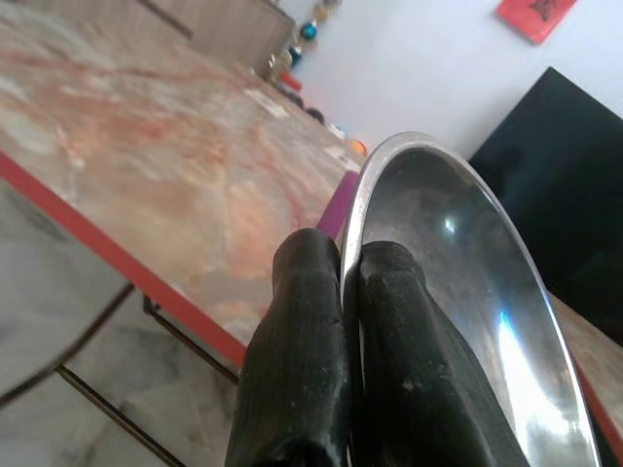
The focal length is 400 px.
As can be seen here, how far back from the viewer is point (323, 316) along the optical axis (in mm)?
64

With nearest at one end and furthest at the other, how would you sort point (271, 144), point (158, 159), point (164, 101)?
1. point (158, 159)
2. point (164, 101)
3. point (271, 144)

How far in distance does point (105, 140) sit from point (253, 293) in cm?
20.7

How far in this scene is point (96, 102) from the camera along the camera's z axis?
1.373ft

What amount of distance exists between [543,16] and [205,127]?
129.5 cm

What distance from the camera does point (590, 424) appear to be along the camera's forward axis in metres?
0.196

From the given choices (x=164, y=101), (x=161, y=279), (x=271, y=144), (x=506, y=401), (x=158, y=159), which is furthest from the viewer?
(x=271, y=144)

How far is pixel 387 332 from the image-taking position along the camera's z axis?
6.5 centimetres

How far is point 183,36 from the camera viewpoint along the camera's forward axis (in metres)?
1.075

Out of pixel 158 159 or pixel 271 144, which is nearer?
pixel 158 159

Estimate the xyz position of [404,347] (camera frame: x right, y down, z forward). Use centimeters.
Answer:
(1.4, 1.8, 6.2)

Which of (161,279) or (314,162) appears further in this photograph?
(314,162)

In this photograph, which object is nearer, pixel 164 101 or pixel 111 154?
pixel 111 154

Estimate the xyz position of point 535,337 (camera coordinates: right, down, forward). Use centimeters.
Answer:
(12.0, 5.7, 21.6)

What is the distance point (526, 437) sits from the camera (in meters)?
0.195

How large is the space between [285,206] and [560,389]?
373 mm

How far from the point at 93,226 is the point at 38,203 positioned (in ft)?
0.165

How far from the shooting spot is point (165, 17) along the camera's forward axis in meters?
1.069

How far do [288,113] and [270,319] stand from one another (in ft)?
3.355

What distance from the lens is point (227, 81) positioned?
892mm

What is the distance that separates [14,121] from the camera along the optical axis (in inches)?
12.10

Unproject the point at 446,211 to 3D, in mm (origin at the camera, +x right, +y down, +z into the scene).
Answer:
(65, -11, 198)

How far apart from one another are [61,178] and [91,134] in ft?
0.278
